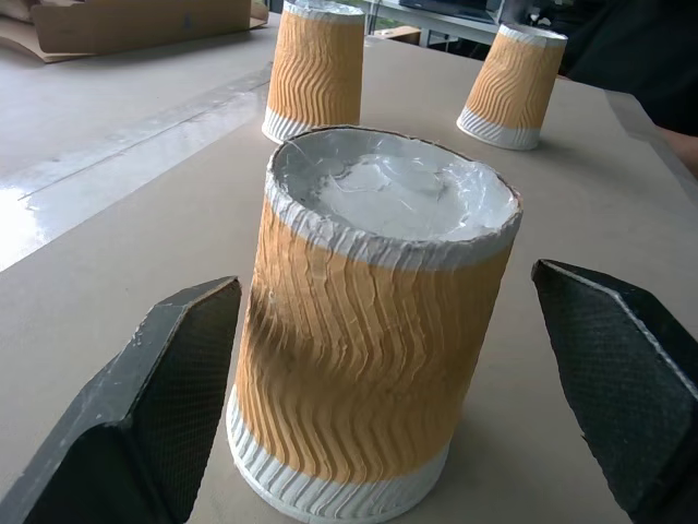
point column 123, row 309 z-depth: 15.9 cm
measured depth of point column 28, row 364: 13.4 cm
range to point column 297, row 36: 25.2 cm
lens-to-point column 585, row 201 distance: 29.8 cm
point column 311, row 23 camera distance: 24.7 cm
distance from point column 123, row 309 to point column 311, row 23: 18.9 cm
